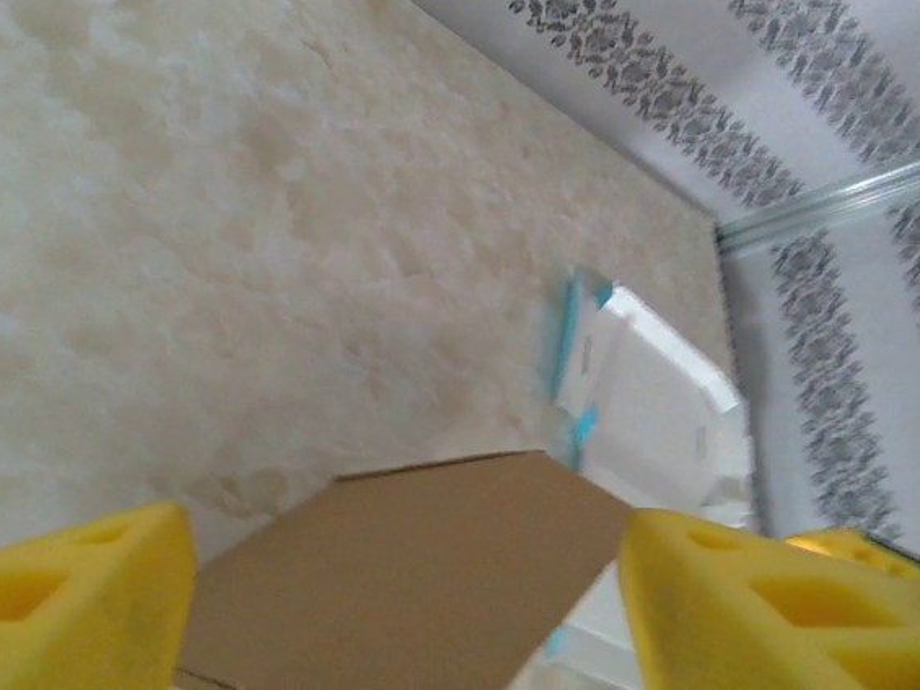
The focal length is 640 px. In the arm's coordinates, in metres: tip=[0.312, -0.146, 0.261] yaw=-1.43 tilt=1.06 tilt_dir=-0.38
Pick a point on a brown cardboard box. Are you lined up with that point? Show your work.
Brown cardboard box: at (424, 576)
Spot straight below the gripper: (12, 558)
Gap right in the picture ≈ 0.092 m
Gap up in the picture ≈ -0.005 m
Picture right, in the arm's axes = (cos(yaw), sin(yaw)) = (cos(-1.43), sin(-1.43)) = (0.140, -0.990)
Picture up, in the arm's axes = (-sin(yaw), cos(yaw)) = (0.990, 0.140)
Move = gap right × picture right + gap up × picture up = 0.092 × (0.140, -0.990) + (-0.005) × (0.990, 0.140) = (0.008, -0.092) m
New position = tip + move = (0.312, -0.146) + (0.008, -0.092) = (0.320, -0.238) m
Distance to move = √(0.008² + (-0.092)²) = 0.092 m
Lined up (within 0.02 m)? 0.092 ≥ 0.02, so no
